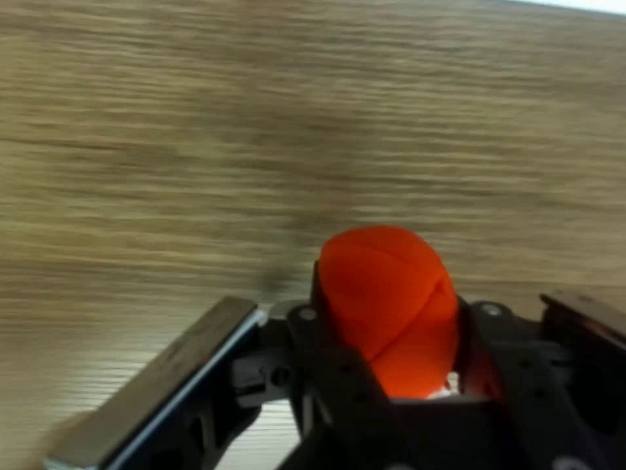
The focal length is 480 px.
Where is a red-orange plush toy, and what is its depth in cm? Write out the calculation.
Position in the image: (383, 276)
Edge pixels: (339, 332), (453, 289)
Apparent size = sqrt((453 - 339)**2 + (332 - 289)**2) = 122 px
Actual size ~ 3.5 cm
Distance from the camera = focal length * actual size / apparent size = 480 * 3.5 / 122 = 13.8 cm
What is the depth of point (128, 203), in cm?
17.3
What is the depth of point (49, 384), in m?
0.202
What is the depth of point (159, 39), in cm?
15.3
